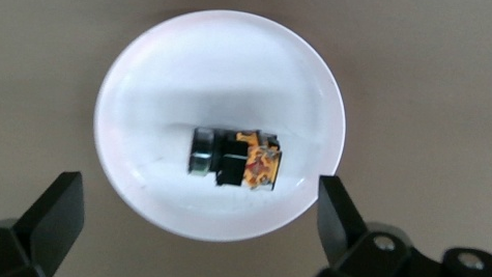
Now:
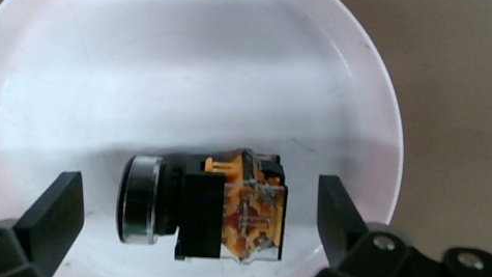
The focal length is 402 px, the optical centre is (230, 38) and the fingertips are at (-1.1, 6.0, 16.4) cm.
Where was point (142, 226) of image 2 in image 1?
[203, 166]
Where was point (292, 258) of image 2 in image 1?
[279, 190]
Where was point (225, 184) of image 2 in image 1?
[248, 147]
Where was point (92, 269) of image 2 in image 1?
[161, 190]
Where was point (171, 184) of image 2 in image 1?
[219, 145]
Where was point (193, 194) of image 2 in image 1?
[231, 151]
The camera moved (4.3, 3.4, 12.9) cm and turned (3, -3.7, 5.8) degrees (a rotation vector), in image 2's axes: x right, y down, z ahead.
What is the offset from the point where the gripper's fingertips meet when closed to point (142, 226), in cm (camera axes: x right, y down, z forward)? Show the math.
Match in image 1: (203, 166)
Lens distortion: small
Without the rotation = (203, 166) rotated by (-3, 3.7, -5.8) degrees = (243, 190)
Disparity in x = 243 − 142 = 101 px
Pixels from centre = 243 − 230 = 13 px
Depth = (focal length × move right − pixels from centre × move ahead) / disparity = (402 × 4.3 − 13 × 12.9) / 101 = (1728.6 − 167.7) / 101 = 1560.9 / 101 = 15.5 cm
Right of the camera = (x − centre x) × depth / focal length = (142 − 230) × 15.5 / 402 = -3.4 cm
Down from the camera = (y − centre y) × depth / focal length = (226 − 38) × 15.5 / 402 = 7.2 cm
From the fingertips = (right, down, depth) − fingertips = (-3.4, 7.2, 15.5) − (-1.1, 6.0, 16.4) = (-2.3, 1.2, -0.9) cm
Between the fingers? maybe
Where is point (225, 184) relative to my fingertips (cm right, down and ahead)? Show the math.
Match in image 1: (248, 147)
Lens distortion: small
Without the rotation = (248, 147) rotated by (-3, 3.7, -5.8) degrees = (287, 167)
Disparity in x = 287 − 225 = 62 px
Pixels from centre = 287 − 230 = 57 px
Depth = (focal length × move right − pixels from centre × move ahead) / disparity = (402 × 4.3 − 57 × 12.9) / 62 = (1728.6 − 735.3) / 62 = 993.3 / 62 = 16.0 cm
Right of the camera = (x − centre x) × depth / focal length = (225 − 230) × 16.0 / 402 = -0.2 cm
Down from the camera = (y − centre y) × depth / focal length = (184 − 38) × 16.0 / 402 = 5.8 cm
From the fingertips = (right, down, depth) − fingertips = (-0.2, 5.8, 16.0) − (-1.1, 6.0, 16.4) = (0.9, -0.2, -0.4) cm
Between the fingers? yes
